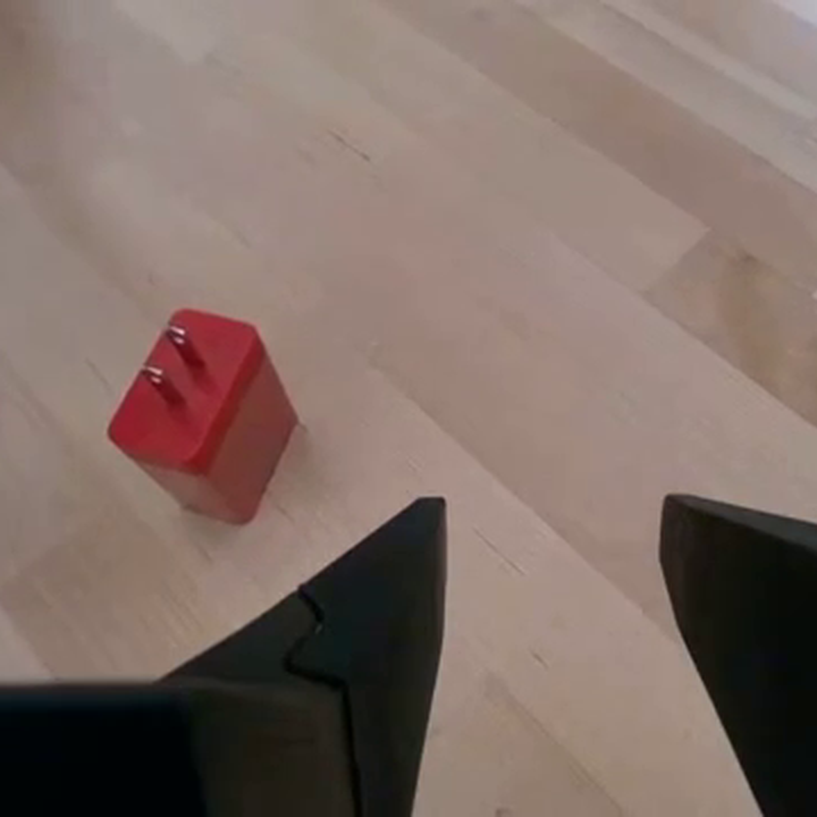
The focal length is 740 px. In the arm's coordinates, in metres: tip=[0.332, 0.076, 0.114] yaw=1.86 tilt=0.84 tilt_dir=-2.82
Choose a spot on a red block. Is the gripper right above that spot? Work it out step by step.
Red block: at (203, 427)
Going straight down, the gripper lands at: (541, 663)
Error right in the image ≈ -0.094 m
Error up in the image ≈ 0.054 m
Image right, in the arm's axes = (cos(yaw), sin(yaw)) = (cos(1.86), sin(1.86)) = (-0.285, 0.958)
Image up, in the arm's axes = (-sin(yaw), cos(yaw)) = (-0.958, -0.285)
Move = error right × image right + error up × image up = -0.094 × (-0.285, 0.958) + 0.054 × (-0.958, -0.285) = (-0.025, -0.105) m
Target = tip + move = (0.332, 0.076) + (-0.025, -0.105) = (0.307, -0.029) m
Length of the move = √((-0.025)² + (-0.105)²) = 0.108 m
Lined up (within 0.02 m)? 0.108 ≥ 0.02, so no
